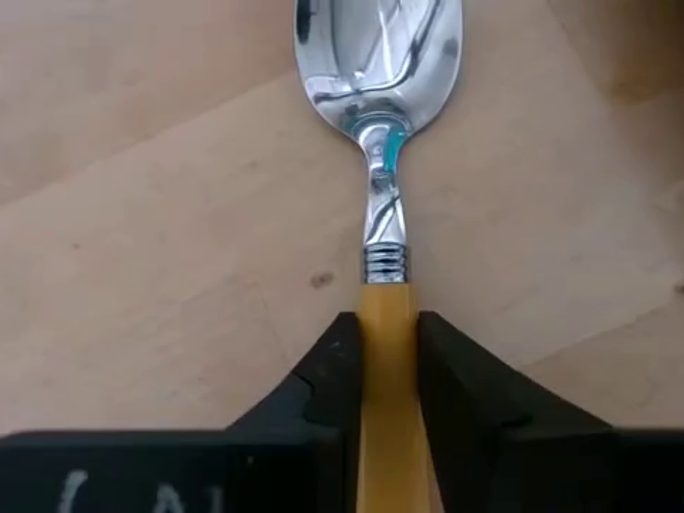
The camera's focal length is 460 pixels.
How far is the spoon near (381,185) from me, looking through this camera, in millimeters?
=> 106 mm
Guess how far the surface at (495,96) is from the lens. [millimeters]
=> 107 mm
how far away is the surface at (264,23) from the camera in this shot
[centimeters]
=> 11.8 cm
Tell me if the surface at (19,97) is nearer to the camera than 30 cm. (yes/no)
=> yes
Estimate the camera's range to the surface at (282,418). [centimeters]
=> 6.1 cm
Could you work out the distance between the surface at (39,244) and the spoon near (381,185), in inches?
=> 3.5 in
